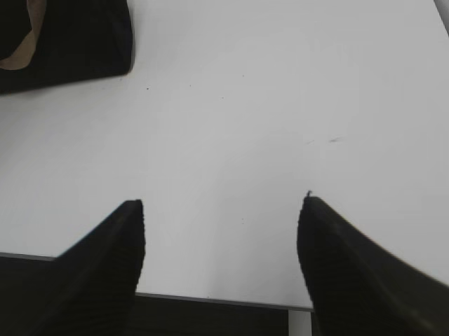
Along the gripper's forward direction, how far do the fingertips have left to the bag @ (78, 42) (millimetres)?
321
Should the arm shift up or down, in the image from its camera, to be aimed at the bag @ (78, 42)?
up
Horizontally speaking, is the bag @ (78, 42) right of the tool tip? True or false?
False.
